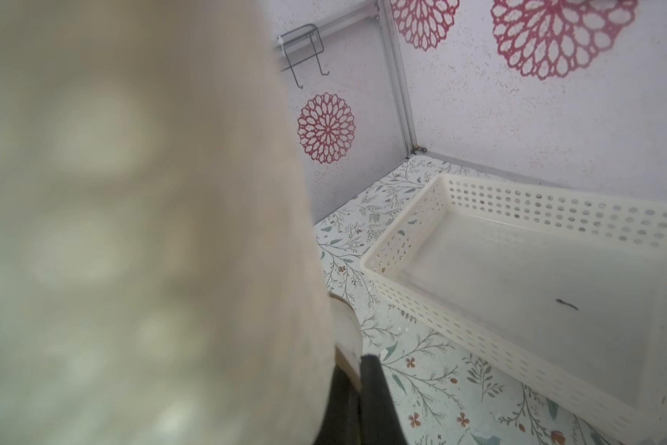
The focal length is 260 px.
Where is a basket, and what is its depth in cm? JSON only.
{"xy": [564, 281], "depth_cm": 36.0}
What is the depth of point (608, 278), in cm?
34.2
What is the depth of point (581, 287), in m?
0.346
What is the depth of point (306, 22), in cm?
57.9
